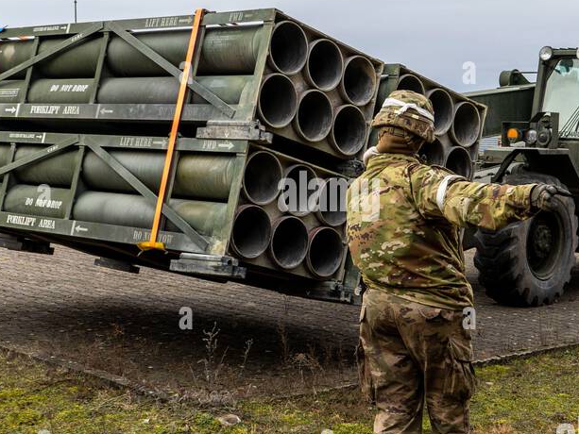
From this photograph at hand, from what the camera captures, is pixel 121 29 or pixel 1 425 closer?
pixel 1 425

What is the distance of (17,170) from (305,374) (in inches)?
121

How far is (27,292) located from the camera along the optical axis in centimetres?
1146

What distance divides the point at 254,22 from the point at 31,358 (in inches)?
131

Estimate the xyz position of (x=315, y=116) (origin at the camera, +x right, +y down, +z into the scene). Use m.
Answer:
(0.19, -0.75, 7.34)

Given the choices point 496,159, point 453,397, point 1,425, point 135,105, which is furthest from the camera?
point 496,159

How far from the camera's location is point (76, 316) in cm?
1017

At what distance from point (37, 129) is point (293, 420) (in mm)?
3735

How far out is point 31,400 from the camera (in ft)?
23.0

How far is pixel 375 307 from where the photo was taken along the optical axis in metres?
4.70

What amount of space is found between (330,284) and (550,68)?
5973mm

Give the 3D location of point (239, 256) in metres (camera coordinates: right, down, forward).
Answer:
(-0.35, 0.28, 6.94)

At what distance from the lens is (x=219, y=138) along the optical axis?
23.0ft

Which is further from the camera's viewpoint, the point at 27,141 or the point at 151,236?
the point at 27,141

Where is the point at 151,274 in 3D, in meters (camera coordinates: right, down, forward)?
(-1.82, 0.76, 13.13)

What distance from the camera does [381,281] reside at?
4722 mm

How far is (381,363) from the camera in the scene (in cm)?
469

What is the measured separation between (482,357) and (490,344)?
71 centimetres

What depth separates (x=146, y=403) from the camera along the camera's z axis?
22.6 ft

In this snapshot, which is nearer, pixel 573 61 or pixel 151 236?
pixel 151 236

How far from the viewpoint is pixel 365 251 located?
4768mm

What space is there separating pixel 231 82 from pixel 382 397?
3.15 metres

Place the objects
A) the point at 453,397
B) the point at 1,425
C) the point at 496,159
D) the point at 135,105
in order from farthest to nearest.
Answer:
the point at 496,159
the point at 135,105
the point at 1,425
the point at 453,397
